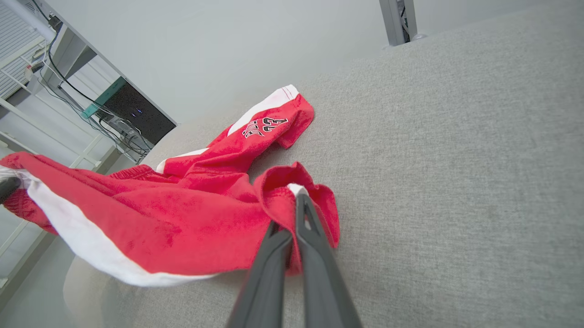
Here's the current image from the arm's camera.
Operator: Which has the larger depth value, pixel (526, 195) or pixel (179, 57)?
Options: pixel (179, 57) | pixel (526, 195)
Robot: pixel (179, 57)
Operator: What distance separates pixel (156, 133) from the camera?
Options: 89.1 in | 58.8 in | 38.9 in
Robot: 58.8 in
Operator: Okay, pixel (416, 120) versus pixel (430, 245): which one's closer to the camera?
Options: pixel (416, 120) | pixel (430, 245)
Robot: pixel (430, 245)
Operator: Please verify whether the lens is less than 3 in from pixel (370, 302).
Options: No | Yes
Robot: No
